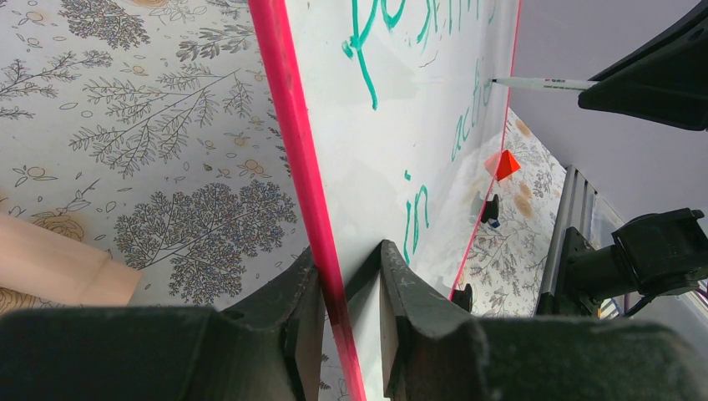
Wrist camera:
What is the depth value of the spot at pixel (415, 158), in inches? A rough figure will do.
6
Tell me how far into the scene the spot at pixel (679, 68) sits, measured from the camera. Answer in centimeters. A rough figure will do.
24
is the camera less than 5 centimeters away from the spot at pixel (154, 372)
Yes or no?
Yes.
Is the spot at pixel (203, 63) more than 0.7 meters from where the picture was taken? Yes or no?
No.
